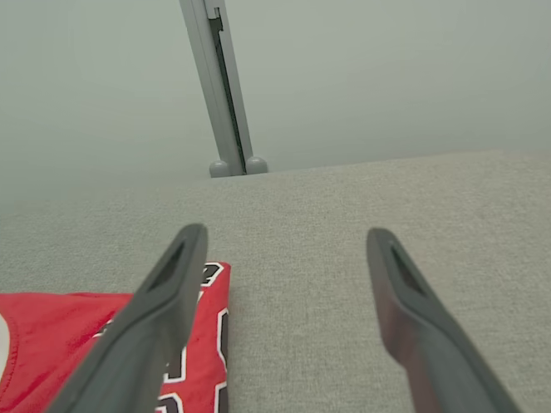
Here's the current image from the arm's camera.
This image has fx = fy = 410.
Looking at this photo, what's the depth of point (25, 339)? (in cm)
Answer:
25.7 centimetres
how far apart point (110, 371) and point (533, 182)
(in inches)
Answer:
16.4 inches
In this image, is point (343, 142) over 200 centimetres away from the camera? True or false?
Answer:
False
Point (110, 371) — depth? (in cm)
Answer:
6.7 centimetres
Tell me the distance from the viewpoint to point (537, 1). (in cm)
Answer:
56.9 centimetres
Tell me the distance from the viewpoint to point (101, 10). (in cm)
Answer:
63.7 centimetres
